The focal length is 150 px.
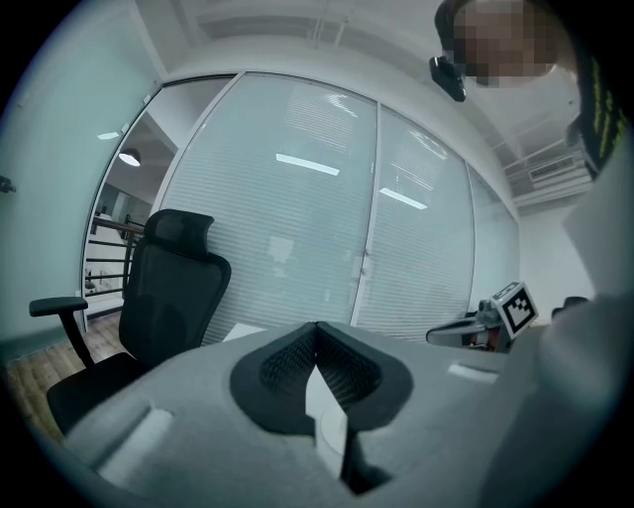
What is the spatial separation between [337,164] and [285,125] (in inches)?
14.91

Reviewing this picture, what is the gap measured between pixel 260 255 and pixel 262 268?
57 mm

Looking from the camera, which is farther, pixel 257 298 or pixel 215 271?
pixel 257 298

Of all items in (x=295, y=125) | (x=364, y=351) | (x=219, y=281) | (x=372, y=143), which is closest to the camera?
(x=364, y=351)

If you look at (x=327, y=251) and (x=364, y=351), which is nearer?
(x=364, y=351)

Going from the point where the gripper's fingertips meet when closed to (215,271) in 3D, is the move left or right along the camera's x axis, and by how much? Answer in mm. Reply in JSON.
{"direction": "left", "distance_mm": 378}

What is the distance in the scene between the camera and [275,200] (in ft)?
2.156

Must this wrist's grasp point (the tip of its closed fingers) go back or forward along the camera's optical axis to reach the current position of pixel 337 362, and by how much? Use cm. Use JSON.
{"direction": "back", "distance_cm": 2.9}

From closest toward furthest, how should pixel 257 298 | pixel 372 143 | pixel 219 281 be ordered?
1. pixel 219 281
2. pixel 257 298
3. pixel 372 143

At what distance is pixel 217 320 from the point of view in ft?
1.865

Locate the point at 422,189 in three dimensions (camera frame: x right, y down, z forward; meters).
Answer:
(0.699, -0.408, 0.833)

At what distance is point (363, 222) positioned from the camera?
0.728 meters

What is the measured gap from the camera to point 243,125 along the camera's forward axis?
645 mm

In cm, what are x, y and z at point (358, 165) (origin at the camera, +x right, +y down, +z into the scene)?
(22.6, -47.3, 74.9)

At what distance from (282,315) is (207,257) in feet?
1.289

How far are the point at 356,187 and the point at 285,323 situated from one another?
75.7cm

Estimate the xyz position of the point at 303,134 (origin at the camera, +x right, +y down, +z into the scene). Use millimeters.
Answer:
(-76, -643, 705)

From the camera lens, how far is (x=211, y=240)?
1.950 ft

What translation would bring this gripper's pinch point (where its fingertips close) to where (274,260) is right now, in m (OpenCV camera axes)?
(-0.194, -0.009, 0.531)

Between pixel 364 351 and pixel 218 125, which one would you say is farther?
pixel 218 125

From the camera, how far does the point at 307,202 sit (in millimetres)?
683

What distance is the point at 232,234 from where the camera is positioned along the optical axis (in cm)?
61.4

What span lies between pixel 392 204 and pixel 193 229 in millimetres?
951

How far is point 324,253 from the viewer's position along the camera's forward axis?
0.682 metres

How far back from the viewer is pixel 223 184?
0.615m

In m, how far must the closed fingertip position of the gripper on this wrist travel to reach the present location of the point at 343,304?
0.617

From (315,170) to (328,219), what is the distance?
10.52 inches
